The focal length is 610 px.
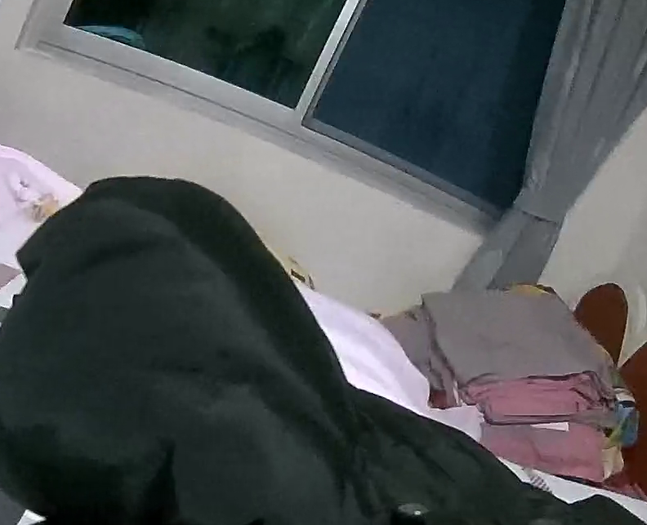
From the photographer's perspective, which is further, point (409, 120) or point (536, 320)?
point (409, 120)

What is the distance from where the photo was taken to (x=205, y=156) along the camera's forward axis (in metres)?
1.73

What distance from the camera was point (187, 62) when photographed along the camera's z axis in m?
1.71

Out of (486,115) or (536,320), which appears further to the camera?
(486,115)

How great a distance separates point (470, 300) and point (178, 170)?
91.5cm

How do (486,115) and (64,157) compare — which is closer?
(64,157)

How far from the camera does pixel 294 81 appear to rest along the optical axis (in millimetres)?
1770

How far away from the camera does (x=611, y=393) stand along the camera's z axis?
138.7cm

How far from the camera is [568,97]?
1754 mm

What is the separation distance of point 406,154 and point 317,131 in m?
0.29

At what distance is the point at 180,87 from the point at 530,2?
44.64 inches

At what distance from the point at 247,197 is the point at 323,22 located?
578mm

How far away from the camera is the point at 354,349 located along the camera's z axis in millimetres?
764

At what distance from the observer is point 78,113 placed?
1.63 meters

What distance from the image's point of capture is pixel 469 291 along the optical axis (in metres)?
1.77

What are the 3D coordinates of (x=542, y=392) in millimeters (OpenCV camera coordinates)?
(514, 293, 1345)

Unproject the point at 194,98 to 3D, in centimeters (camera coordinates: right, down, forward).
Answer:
(-36.8, -48.4, 171.1)

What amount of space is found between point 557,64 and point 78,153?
146.4cm

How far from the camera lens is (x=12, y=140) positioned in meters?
1.61

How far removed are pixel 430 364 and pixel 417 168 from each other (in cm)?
65.4

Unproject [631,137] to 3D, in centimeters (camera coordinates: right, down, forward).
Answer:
(103.8, -45.2, 186.3)
